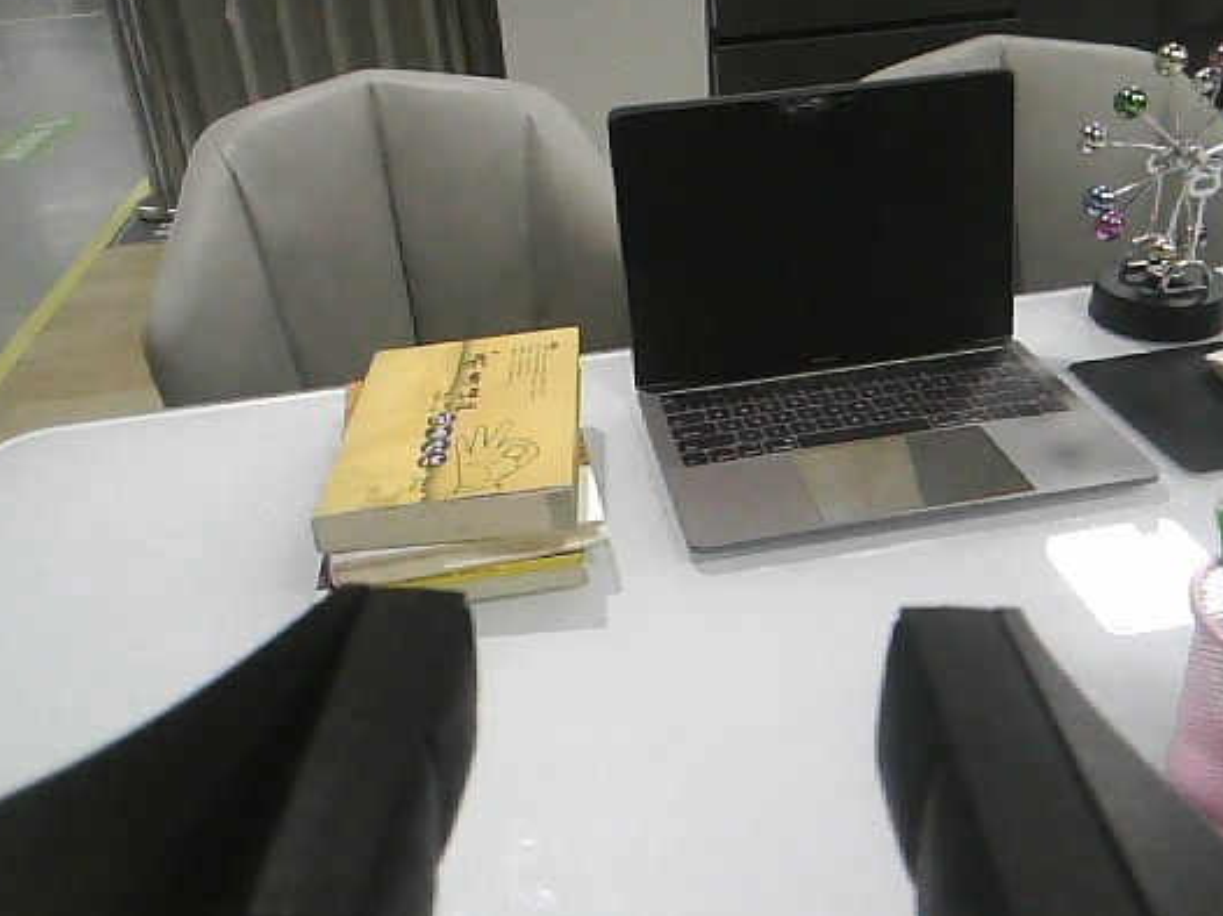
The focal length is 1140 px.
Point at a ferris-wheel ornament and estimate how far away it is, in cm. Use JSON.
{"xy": [1163, 296], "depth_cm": 90.0}
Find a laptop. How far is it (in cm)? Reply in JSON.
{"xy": [817, 238], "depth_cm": 84.0}
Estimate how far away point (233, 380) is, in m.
1.062
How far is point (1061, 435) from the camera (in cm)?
76.5
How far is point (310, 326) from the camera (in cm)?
112.9
